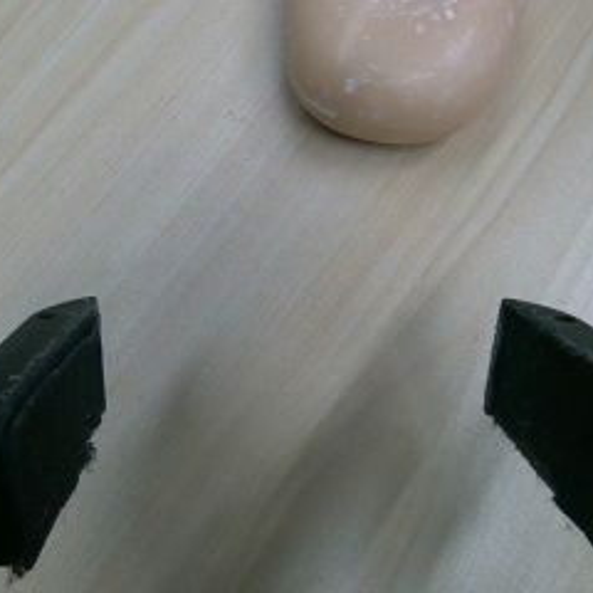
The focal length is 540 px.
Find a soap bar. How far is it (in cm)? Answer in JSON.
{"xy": [399, 63], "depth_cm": 11.8}
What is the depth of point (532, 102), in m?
0.142
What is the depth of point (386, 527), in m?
0.119
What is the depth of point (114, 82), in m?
0.149
